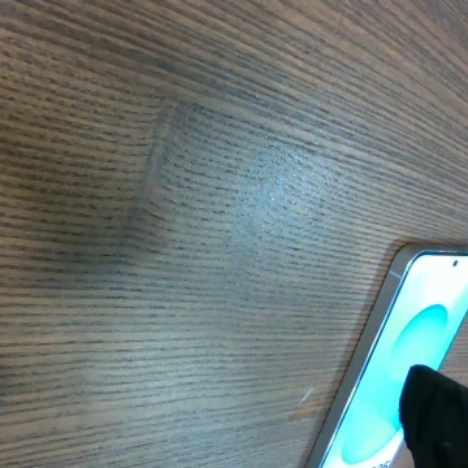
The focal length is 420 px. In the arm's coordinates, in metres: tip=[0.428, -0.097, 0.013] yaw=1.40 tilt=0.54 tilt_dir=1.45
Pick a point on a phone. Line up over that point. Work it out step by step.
Phone: at (436, 274)
Going straight down, the gripper lands at: (150, 320)
Offset right in the image ≈ 0.128 m
Offset up in the image ≈ -0.019 m (measured parallel to the ground, though from here the point appears above the landing spot)
Image right, in the arm's axes = (cos(yaw), sin(yaw)) = (cos(1.40), sin(1.40)) = (0.170, 0.985)
Image up, in the arm's axes = (-sin(yaw), cos(yaw)) = (-0.985, 0.170)
Move = offset right · image right + offset up · image up = 0.128 · (0.170, 0.985) + (-0.019) · (-0.985, 0.170) = (0.040, 0.123) m
Target = tip + move = (0.428, -0.097) + (0.040, 0.123) = (0.468, 0.026) m
Distance to move = √(0.040² + 0.123²) = 0.129 m
Lined up already (within 0.02 m)? 0.129 ≥ 0.02, so no
